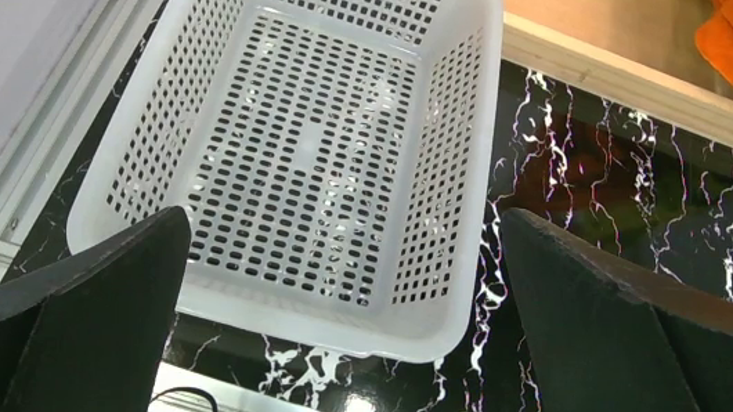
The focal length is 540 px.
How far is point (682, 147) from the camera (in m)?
0.604
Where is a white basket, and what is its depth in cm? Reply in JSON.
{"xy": [309, 98], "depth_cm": 51.9}
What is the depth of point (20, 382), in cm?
7.2
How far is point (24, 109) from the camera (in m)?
0.483
